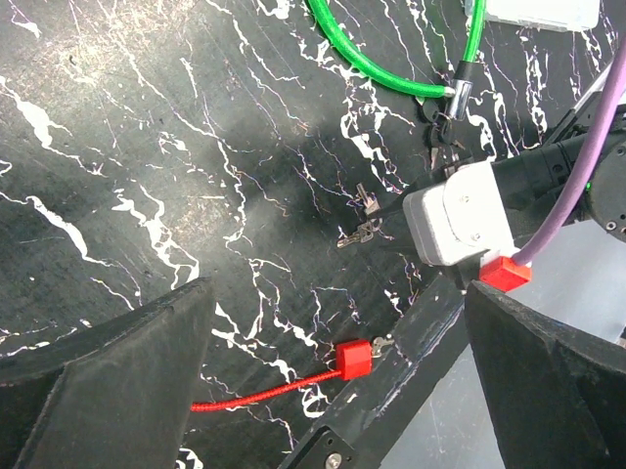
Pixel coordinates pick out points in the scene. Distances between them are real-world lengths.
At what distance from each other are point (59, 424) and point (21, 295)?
250 millimetres

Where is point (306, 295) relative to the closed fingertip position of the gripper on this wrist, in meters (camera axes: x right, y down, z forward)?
(-0.014, 0.037, 0.242)

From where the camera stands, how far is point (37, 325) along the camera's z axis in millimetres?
286

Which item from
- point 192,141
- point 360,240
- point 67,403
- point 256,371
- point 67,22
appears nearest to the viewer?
point 67,403

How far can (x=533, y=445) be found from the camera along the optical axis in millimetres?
92

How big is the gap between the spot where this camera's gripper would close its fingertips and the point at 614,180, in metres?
0.147

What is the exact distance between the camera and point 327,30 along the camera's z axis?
35.1 cm

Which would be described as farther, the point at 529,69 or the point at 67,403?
the point at 529,69

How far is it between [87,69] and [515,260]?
0.279 m

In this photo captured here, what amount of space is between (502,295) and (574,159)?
17.8 centimetres

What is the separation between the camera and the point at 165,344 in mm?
113

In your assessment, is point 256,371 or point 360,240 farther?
point 360,240

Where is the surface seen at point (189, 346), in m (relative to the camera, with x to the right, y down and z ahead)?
(-0.037, 0.034, 0.130)

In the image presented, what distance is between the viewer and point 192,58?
307 mm

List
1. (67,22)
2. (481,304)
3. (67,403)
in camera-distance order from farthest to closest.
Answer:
(67,22), (481,304), (67,403)

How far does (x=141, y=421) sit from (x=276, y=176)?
10.69 inches

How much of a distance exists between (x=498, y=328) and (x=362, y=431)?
1.298 feet

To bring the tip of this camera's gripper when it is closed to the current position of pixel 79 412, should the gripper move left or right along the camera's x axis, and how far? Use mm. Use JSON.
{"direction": "left", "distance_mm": 51}

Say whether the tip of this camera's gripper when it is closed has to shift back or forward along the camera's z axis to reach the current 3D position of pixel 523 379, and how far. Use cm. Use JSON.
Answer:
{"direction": "back", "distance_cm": 5.2}

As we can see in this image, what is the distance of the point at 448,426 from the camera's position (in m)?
0.541

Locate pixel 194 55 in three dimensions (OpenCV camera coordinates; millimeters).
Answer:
(-83, -127, 307)

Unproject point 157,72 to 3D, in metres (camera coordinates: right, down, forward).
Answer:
(-0.105, -0.111, 0.297)

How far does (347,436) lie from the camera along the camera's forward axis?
0.452 metres

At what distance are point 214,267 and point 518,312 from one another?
0.270 meters

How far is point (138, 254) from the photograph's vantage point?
0.311 metres

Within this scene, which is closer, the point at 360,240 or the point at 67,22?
the point at 67,22

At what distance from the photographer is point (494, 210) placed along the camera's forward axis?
21.1cm
